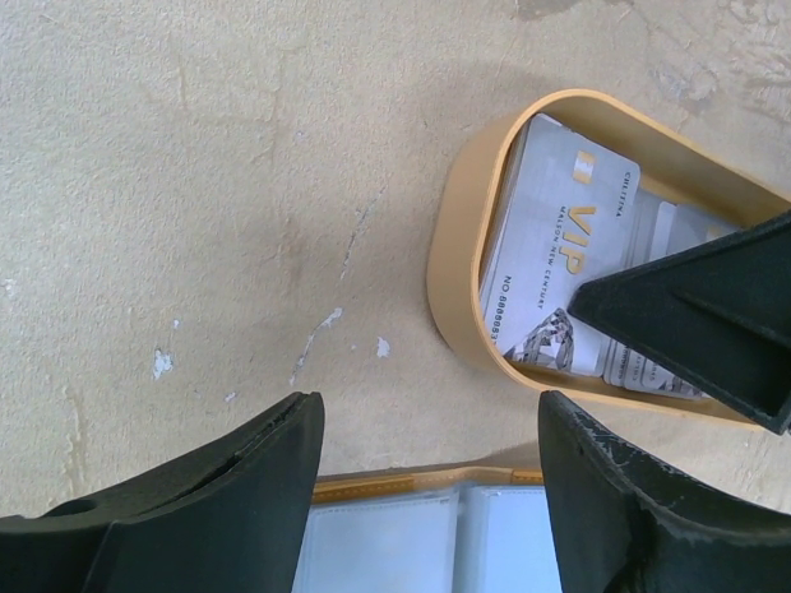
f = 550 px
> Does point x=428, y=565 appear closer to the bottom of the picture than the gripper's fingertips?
Yes.
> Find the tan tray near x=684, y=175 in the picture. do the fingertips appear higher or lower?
In the picture, the fingertips appear lower than the tan tray near x=684, y=175.
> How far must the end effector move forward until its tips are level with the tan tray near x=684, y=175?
Along the gripper's pointing direction, the tan tray near x=684, y=175 lies ahead of the fingertips by 114 mm.
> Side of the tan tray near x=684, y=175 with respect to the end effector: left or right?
Relative to my fingers, the tan tray near x=684, y=175 is on my right.
